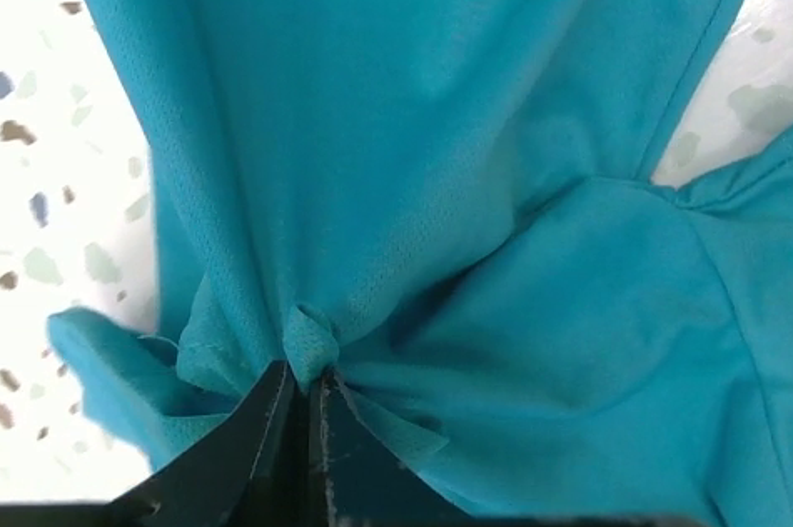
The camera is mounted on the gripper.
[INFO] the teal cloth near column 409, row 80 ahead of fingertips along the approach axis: 0.104 metres
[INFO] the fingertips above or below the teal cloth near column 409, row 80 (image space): below
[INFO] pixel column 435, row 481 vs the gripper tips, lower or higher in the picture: lower
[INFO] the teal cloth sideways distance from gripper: 0.031 metres right
